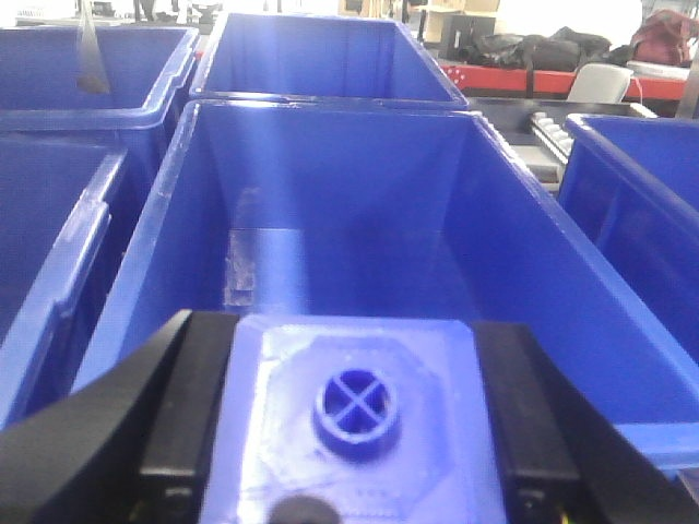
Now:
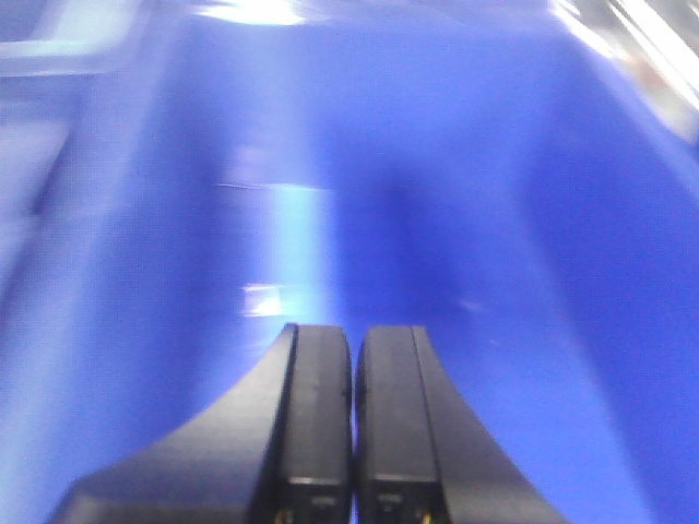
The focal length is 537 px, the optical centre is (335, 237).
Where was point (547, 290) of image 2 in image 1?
[466, 291]
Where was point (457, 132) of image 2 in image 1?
[395, 184]
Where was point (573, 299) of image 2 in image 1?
[484, 293]
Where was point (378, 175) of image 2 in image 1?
[342, 218]
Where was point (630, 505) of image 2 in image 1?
hidden
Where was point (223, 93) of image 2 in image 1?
[230, 160]
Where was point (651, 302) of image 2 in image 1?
[522, 276]
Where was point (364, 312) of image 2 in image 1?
[335, 307]
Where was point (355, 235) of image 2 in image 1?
[327, 260]
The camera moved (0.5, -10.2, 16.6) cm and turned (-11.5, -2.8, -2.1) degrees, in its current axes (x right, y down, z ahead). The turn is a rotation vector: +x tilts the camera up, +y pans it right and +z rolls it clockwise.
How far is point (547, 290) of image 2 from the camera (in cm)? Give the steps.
Same point in image 1: (466, 291)
Lens distortion: small
Without the rotation = (466, 291) rotated by (11.5, 2.8, 2.1) degrees = (494, 188)
Disparity in y = 188 − 290 = -102 px
Pixels from centre = 188 − 237 = -49 px
Depth = (focal length × move down − pixels from centre × move ahead) / disparity = (537 × (-10.2) − (-49) × 16.6) / (-102) = (-5477.4 − (-813.4)) / (-102) = -4664 / (-102) = 45.7 cm
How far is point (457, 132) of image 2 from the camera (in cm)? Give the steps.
Same point in image 1: (395, 184)
Lens distortion: small
Without the rotation = (395, 184) rotated by (11.5, 2.8, 2.1) degrees = (429, 74)
Disparity in y = 74 − 132 = -58 px
Pixels from centre = 74 − 237 = -163 px
Depth = (focal length × move down − pixels from centre × move ahead) / disparity = (537 × (-10.2) − (-163) × 16.6) / (-58) = (-5477.4 − (-2705.8)) / (-58) = -2771.6 / (-58) = 47.8 cm
